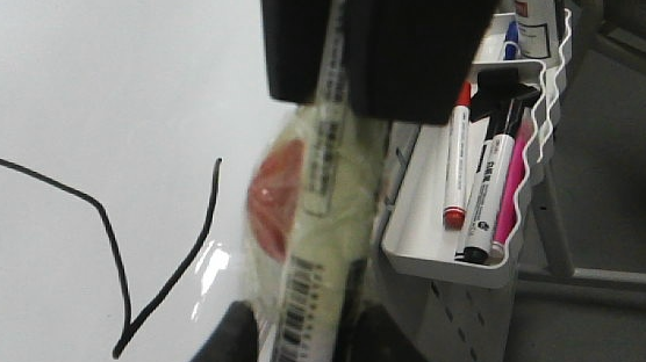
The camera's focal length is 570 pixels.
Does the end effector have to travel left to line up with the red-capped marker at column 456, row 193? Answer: Nope.
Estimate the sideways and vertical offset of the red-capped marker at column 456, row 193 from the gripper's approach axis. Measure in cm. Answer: 11.5 centimetres to the right, 8.6 centimetres down.
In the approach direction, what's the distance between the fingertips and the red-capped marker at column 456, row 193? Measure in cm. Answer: 29.2 centimetres.
